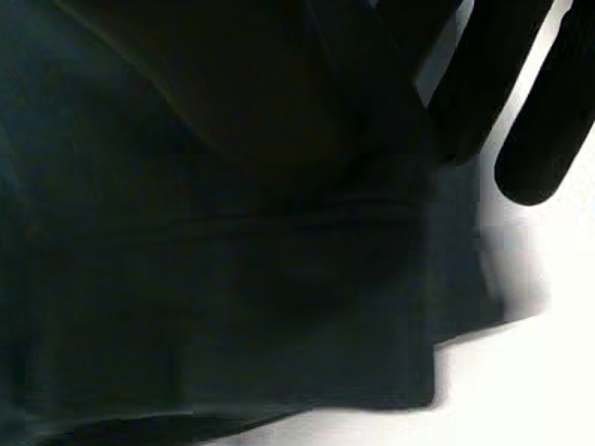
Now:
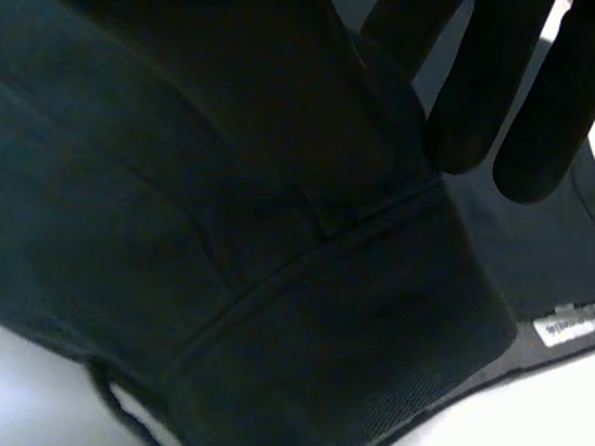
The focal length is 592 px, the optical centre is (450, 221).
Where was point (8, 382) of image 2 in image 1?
out of view
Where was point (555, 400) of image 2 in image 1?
[413, 439]
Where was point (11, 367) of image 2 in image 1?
out of view
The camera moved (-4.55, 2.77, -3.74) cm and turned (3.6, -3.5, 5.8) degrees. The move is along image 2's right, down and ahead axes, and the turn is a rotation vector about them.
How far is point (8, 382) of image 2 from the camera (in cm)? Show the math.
Same point in image 1: out of view, so can't triangulate
Depth ≈ 17.7 cm
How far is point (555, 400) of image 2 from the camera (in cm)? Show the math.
Same point in image 1: (413, 439)
Lens distortion: small
Without the rotation = (413, 439) rotated by (-3.6, 3.5, -5.8) degrees = (473, 483)
Parallax in y = 483 - 400 = 83 px
Pixels from centre = 483 - 221 = 262 px
Depth = (focal length · move down - pixels from centre · move ahead) / parallax = (592 · 2.77 - 262 · (-3.74)) / 83 = (1639.84 - (-979.88)) / 83 = 2619.72 / 83 = 31.6 cm
